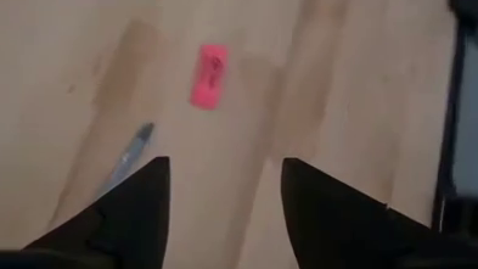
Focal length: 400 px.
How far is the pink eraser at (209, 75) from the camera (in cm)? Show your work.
Actual span ≈ 5.1 cm
Edge pixels: (203, 107), (215, 45)
Span in pixels = √((215 - 203)² + (107 - 45)²) = 63 px
Distance = focal length × actual span / span in pixels = 400 × 5.1 / 63 = 32.4 cm
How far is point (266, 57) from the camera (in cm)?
34.0
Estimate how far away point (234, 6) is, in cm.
33.5
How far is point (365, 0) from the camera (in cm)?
39.8
